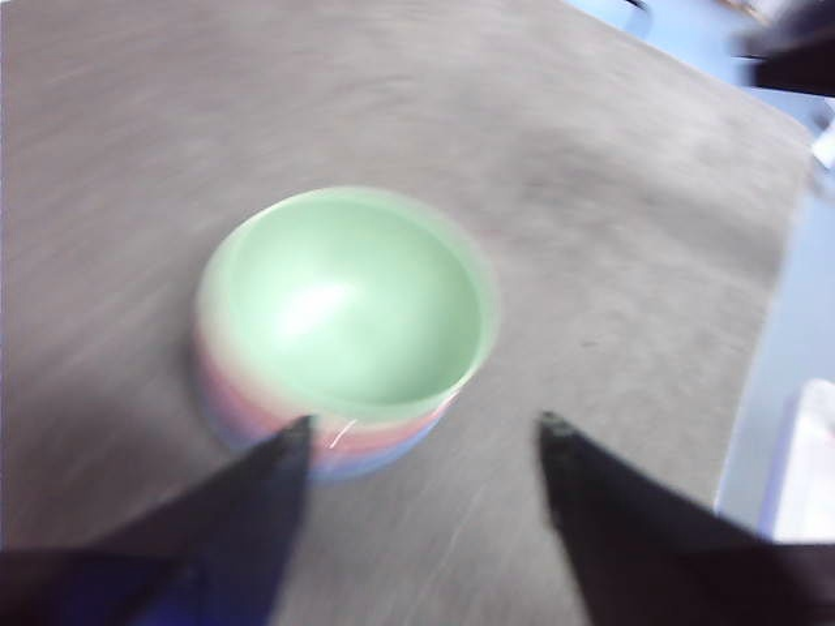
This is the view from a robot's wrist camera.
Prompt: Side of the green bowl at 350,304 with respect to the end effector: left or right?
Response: left

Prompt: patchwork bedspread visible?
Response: Nope

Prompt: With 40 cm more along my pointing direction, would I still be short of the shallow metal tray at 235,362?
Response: Not in view

